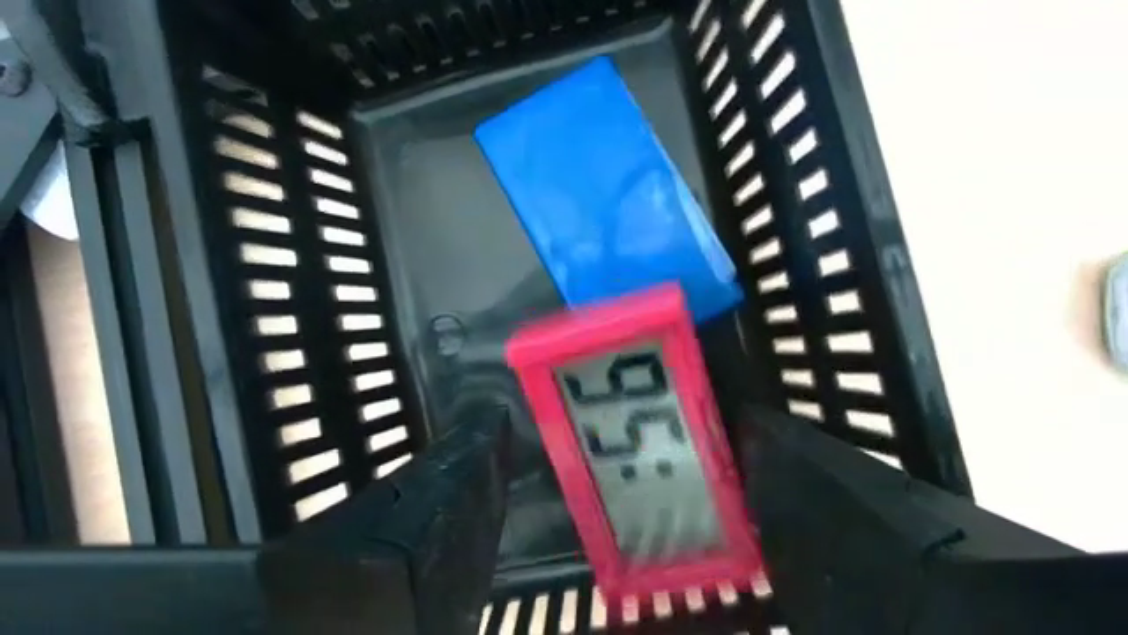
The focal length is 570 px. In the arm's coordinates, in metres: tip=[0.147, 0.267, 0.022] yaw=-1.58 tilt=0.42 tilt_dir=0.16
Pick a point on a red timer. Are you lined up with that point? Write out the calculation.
Red timer: at (605, 360)
Spot straight below the gripper: (620, 422)
Offset right in the picture ≈ -0.002 m
Offset up in the picture ≈ 0.012 m
Picture right, in the arm's axes = (cos(yaw), sin(yaw)) = (cos(-1.58), sin(-1.58)) = (-0.009, -1.000)
Picture up, in the arm's axes = (-sin(yaw), cos(yaw)) = (1.000, -0.009)
Move = offset right · picture right + offset up · picture up = -0.002 · (-0.009, -1.000) + 0.012 · (1.000, -0.009) = (0.012, 0.002) m
Goal = tip + move = (0.147, 0.267) + (0.012, 0.002) = (0.159, 0.269) m
Length of the move = √(0.012² + 0.002²) = 0.012 m
Lined up (within 0.02 m)? 0.012 < 0.02, so yes
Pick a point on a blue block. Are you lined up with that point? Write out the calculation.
Blue block: at (608, 210)
Spot straight below the gripper: (620, 422)
Offset right in the picture ≈ -0.001 m
Offset up in the picture ≈ 0.041 m
Picture right, in the arm's axes = (cos(yaw), sin(yaw)) = (cos(-1.58), sin(-1.58)) = (-0.009, -1.000)
Picture up, in the arm's axes = (-sin(yaw), cos(yaw)) = (1.000, -0.009)
Move = offset right · picture right + offset up · picture up = -0.001 · (-0.009, -1.000) + 0.041 · (1.000, -0.009) = (0.041, 0.001) m
Goal = tip + move = (0.147, 0.267) + (0.041, 0.001) = (0.188, 0.268) m
Length of the move = √(0.041² + 0.001²) = 0.041 m
Lined up (within 0.02 m)? 0.041 ≥ 0.02, so no
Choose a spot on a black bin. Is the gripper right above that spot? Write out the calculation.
Black bin: at (349, 281)
Spot straight below the gripper: (620, 422)
Offset right in the picture ≈ -0.061 m
Offset up in the picture ≈ 0.029 m
Picture right, in the arm's axes = (cos(yaw), sin(yaw)) = (cos(-1.58), sin(-1.58)) = (-0.009, -1.000)
Picture up, in the arm's axes = (-sin(yaw), cos(yaw)) = (1.000, -0.009)
Move = offset right · picture right + offset up · picture up = -0.061 · (-0.009, -1.000) + 0.029 · (1.000, -0.009) = (0.030, 0.061) m
Goal = tip + move = (0.147, 0.267) + (0.030, 0.061) = (0.177, 0.328) m
Length of the move = √(0.030² + 0.061²) = 0.068 m
Lined up (within 0.02 m)? 0.068 ≥ 0.02, so no
